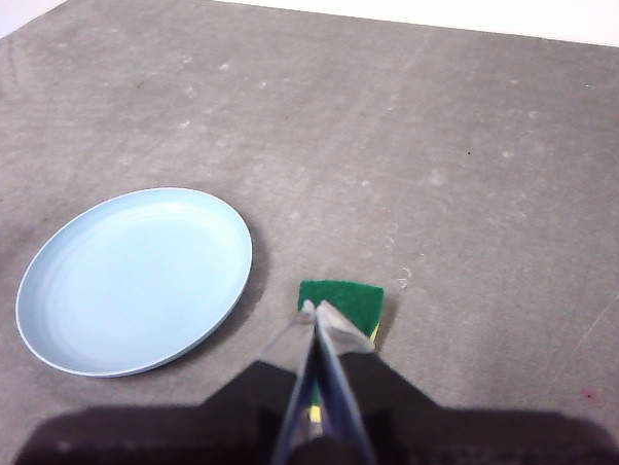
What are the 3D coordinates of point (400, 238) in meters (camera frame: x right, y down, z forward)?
(0.087, 0.005, 0.441)

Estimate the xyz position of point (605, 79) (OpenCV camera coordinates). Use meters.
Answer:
(0.380, -0.197, 0.591)

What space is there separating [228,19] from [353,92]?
31.8cm

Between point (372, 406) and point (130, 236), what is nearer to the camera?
point (372, 406)

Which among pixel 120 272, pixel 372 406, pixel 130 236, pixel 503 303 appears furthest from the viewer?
pixel 130 236

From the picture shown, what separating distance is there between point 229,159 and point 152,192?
0.339 feet

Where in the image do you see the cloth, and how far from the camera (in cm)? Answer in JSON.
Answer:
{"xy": [341, 300], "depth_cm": 35.7}

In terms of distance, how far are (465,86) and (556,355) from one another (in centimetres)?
38.0

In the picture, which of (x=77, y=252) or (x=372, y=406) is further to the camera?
(x=77, y=252)

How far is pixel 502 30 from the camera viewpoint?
0.689 meters

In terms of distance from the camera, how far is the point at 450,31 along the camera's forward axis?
2.325ft

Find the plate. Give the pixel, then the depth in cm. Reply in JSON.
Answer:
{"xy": [135, 279], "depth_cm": 42.2}

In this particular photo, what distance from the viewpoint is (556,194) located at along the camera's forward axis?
46.2 centimetres

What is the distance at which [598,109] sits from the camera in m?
0.549

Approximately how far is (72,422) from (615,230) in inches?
19.02

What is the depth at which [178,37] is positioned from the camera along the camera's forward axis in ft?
2.492

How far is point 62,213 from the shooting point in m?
0.499

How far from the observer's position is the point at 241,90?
639 mm

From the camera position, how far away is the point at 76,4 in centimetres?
88.3
